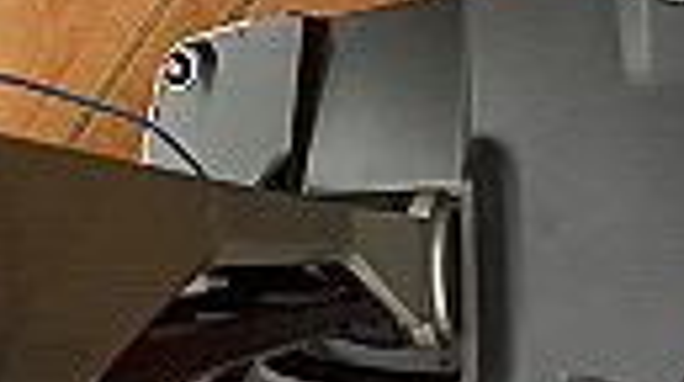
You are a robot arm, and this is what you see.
The surface at <660, 374> closer than the surface at <591, 55>?
Answer:
yes
Length of the straight line joining the surface at <660, 374> and the surface at <315, 246>?
Answer:
27.5 cm
When you look at this picture and think about how far things are from the camera, which would you say is nearer, the surface at <432, 342> or the surface at <315, 246>?
Answer:
the surface at <315, 246>
